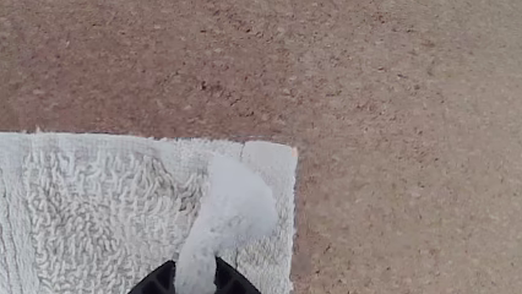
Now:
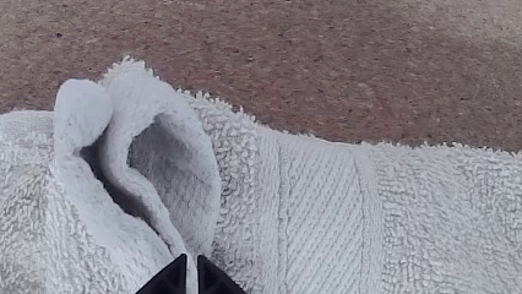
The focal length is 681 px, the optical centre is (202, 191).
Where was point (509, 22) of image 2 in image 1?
out of view
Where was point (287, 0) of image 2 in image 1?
out of view
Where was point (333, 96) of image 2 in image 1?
out of view
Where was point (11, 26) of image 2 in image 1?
out of view
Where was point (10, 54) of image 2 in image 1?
out of view
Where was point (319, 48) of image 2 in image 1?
out of view
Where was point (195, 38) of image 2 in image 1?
out of view
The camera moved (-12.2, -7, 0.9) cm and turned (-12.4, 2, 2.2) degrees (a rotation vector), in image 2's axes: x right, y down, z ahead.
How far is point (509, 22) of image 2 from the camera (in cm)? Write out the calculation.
Same point in image 1: out of view, so can't triangulate
Estimated depth ≈ 18.4 cm
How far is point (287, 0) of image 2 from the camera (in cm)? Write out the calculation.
Same point in image 1: out of view, so can't triangulate
Estimated depth ≈ 18.0 cm
